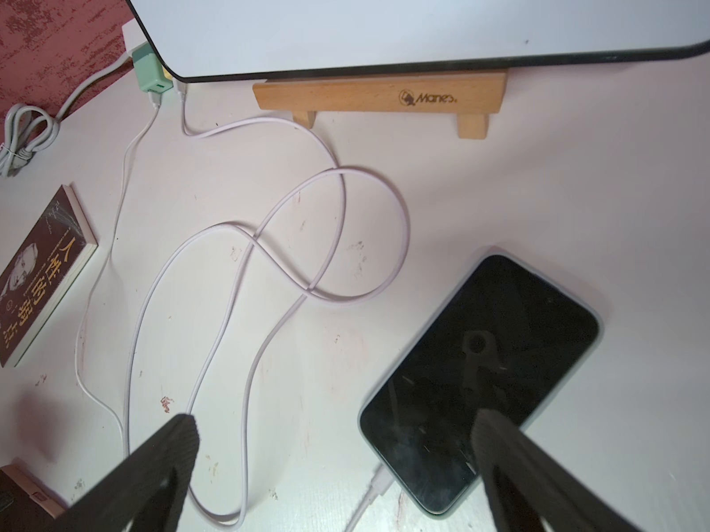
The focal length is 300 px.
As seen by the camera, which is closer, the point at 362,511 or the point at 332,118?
the point at 362,511

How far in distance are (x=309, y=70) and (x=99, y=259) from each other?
359mm

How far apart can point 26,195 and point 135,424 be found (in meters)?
0.495

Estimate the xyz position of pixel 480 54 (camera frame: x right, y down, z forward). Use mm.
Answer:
(76, -121, 187)

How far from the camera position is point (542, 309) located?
18.8 centimetres

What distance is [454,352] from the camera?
199 mm

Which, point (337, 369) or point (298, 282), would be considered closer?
point (337, 369)

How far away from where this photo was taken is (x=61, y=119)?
0.499m

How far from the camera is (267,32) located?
0.227 metres

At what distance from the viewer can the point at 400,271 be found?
23.3 cm

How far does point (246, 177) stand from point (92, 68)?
15.85 inches

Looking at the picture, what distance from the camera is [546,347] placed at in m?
0.184

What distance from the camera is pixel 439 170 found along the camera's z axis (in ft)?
0.789

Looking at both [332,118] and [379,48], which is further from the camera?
[332,118]

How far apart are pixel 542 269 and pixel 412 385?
0.109 m

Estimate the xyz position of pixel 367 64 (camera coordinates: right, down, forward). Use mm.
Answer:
(8, -137, 217)

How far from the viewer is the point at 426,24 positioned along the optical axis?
0.186 m
